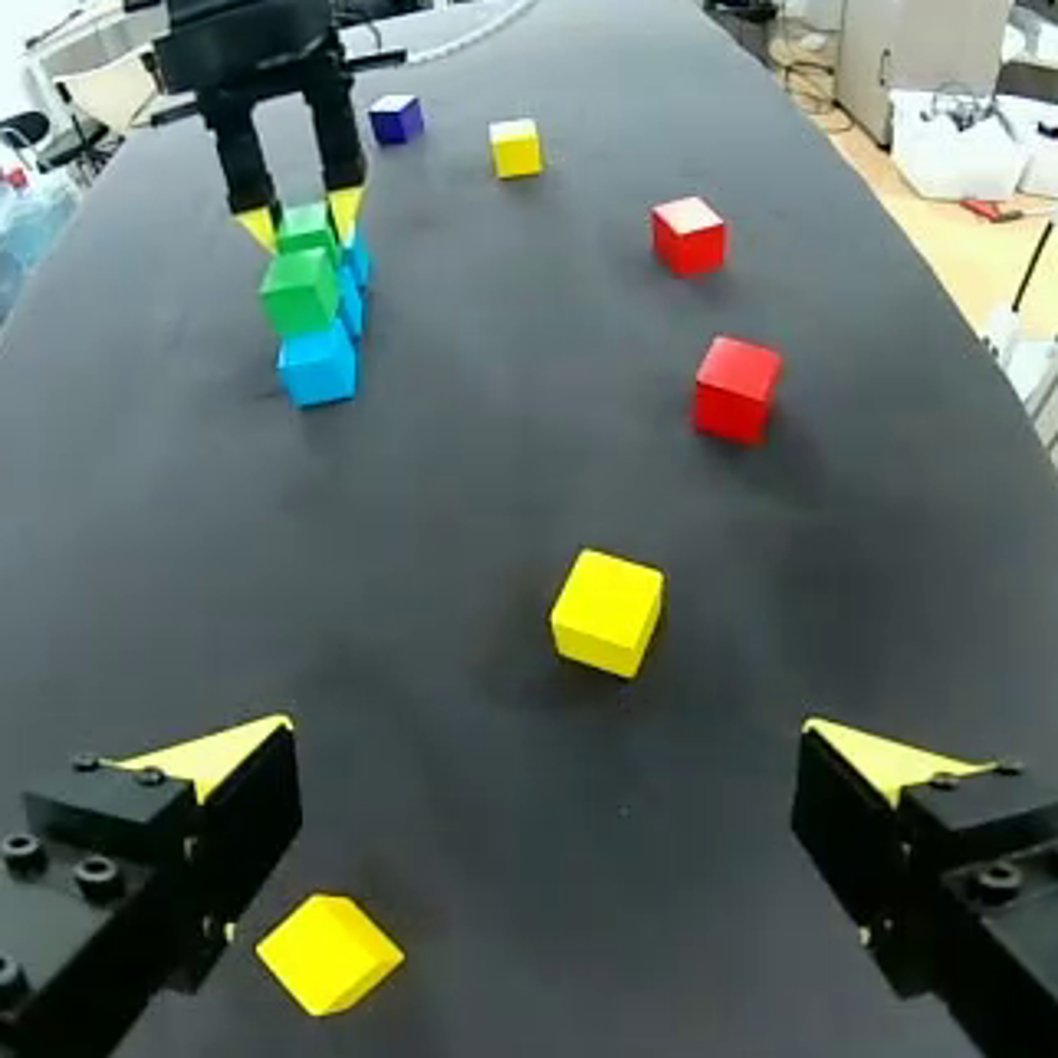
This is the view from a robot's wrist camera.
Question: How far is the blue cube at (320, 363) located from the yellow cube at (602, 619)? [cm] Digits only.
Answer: 18.7

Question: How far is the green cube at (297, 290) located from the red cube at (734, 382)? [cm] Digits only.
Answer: 20.4

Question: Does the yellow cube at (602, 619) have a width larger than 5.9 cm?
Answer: no

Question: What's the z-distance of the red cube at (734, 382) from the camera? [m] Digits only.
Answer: 0.280

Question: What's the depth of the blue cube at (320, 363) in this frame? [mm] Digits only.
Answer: 318

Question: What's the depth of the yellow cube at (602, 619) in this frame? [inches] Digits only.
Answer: 8.9

